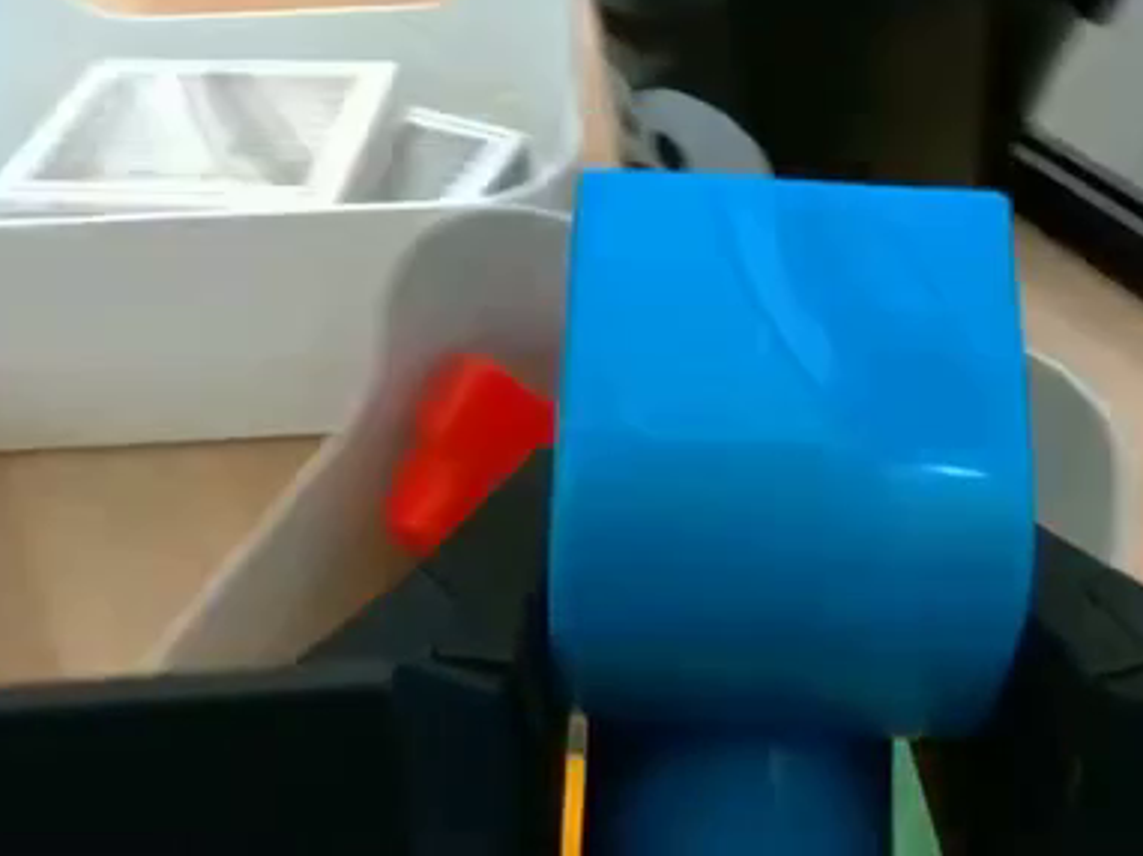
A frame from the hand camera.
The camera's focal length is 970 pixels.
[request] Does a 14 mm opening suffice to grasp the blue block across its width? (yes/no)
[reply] no
